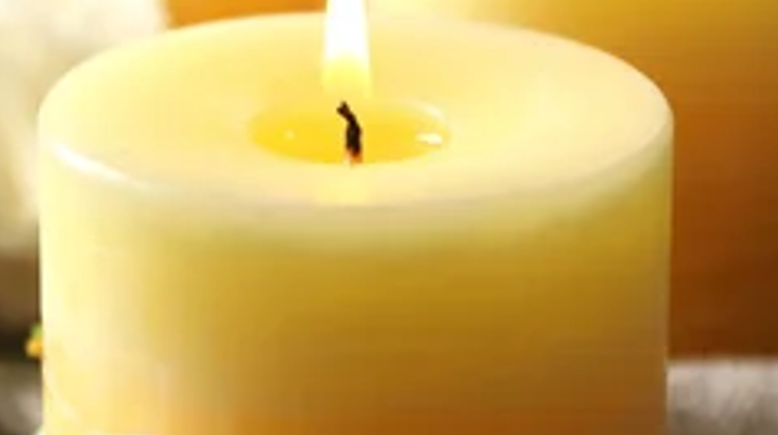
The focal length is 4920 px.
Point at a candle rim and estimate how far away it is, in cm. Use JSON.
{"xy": [367, 178], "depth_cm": 55.4}
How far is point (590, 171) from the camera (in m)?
0.55
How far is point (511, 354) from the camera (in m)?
0.55
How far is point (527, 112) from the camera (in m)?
0.58
